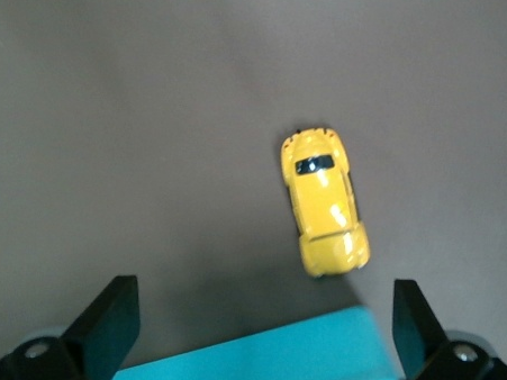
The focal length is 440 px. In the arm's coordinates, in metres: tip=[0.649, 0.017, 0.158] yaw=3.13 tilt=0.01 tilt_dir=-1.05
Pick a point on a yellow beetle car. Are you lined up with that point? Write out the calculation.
Yellow beetle car: at (324, 201)
Where the gripper would land: (283, 188)
Offset right in the image: about 0.029 m
Offset up in the image: about -0.002 m
Image right, in the arm's axes = (cos(yaw), sin(yaw)) = (cos(3.13), sin(3.13)) = (-1.000, 0.012)
Image up, in the arm's axes = (-sin(yaw), cos(yaw)) = (-0.012, -1.000)
Move = offset right * image right + offset up * image up = 0.029 * (-1.000, 0.012) + (-0.002) * (-0.012, -1.000) = (-0.029, 0.002) m
Target = tip + move = (0.649, 0.017) + (-0.029, 0.002) = (0.620, 0.019) m
Length of the move = sqrt((-0.029)^2 + 0.002^2) = 0.029 m
Lined up (within 0.02 m)? 0.029 >= 0.02, so no
